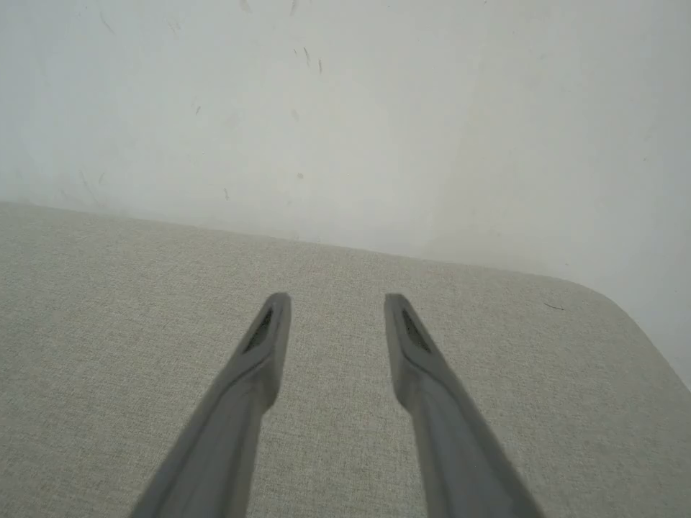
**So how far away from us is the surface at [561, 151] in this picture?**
48.2 cm

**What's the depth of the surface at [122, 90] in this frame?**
51.3 cm

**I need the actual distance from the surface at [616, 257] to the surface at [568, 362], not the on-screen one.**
33.5 cm

